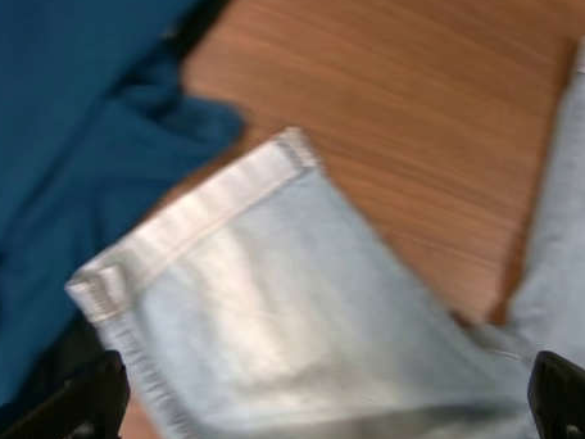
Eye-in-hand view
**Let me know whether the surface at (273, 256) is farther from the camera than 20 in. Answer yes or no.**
no

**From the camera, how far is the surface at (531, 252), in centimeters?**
35.7 cm

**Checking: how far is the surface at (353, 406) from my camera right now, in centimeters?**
33.5 cm

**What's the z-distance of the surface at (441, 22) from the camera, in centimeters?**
34.7 cm

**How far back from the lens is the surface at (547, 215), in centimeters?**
35.9 cm

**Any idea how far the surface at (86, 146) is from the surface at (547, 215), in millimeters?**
372 mm

